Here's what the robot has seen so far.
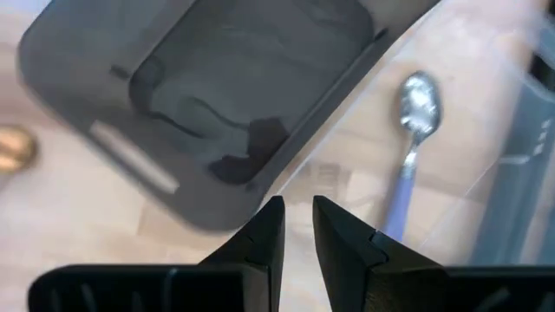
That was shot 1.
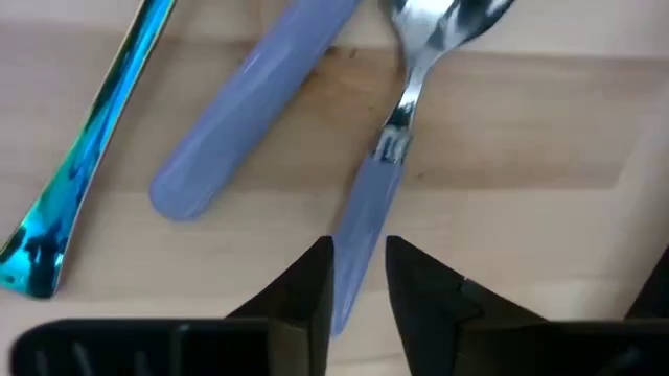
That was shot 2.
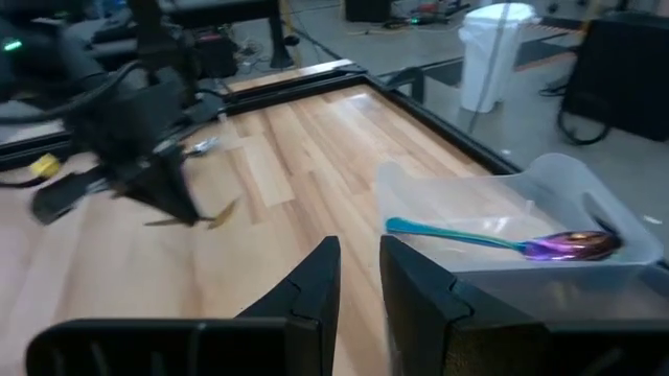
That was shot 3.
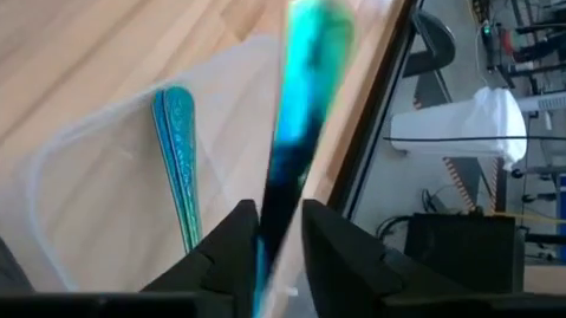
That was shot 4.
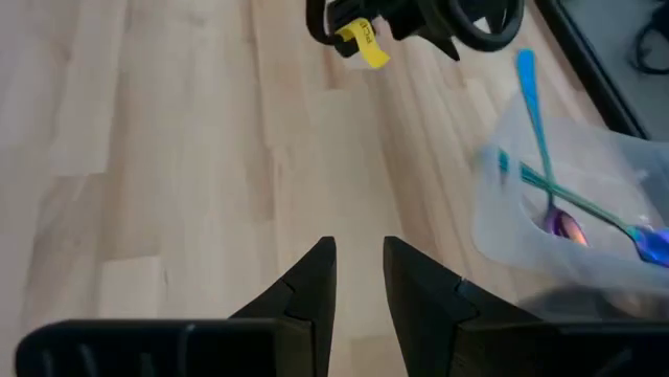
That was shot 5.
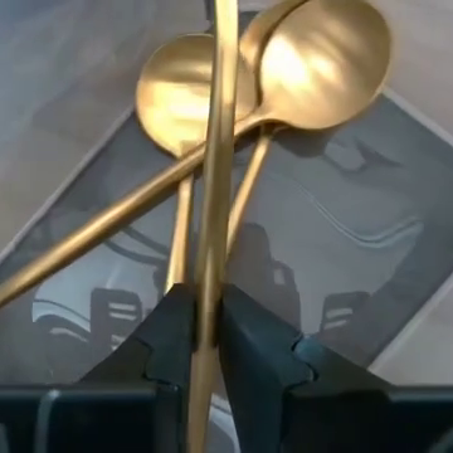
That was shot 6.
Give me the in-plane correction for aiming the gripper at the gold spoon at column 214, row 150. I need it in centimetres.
Right by 0.2 centimetres / up by 3.6 centimetres
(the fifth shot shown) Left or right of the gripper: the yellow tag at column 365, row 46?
Right
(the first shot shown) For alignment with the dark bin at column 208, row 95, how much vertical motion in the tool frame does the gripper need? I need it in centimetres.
Up by 2.5 centimetres
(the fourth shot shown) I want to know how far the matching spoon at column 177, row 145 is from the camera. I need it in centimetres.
About 21.0 centimetres
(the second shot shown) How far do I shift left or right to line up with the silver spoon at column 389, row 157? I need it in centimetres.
Right by 0.7 centimetres
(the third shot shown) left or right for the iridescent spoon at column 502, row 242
Right
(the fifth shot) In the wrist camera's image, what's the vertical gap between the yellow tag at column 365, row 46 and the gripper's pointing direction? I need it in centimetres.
Up by 6.8 centimetres
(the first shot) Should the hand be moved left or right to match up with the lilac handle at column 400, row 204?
Right
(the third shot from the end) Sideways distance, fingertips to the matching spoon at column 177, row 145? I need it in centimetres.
Left by 4.9 centimetres
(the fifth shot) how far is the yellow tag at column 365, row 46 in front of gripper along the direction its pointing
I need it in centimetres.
About 17.7 centimetres
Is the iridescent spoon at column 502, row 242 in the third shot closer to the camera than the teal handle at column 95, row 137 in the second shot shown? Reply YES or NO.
NO
